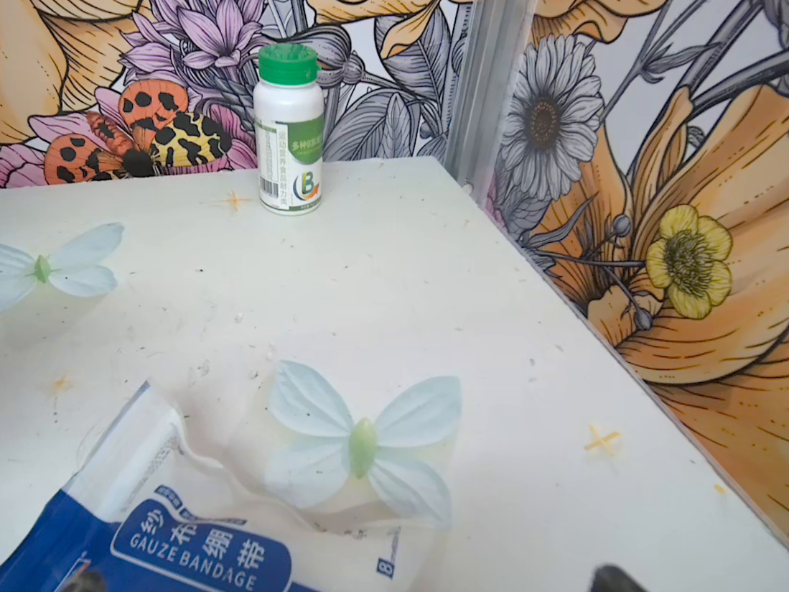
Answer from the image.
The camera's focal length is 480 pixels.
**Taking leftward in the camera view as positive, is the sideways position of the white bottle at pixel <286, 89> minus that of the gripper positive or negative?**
positive

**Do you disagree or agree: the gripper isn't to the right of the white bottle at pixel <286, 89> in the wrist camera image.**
disagree

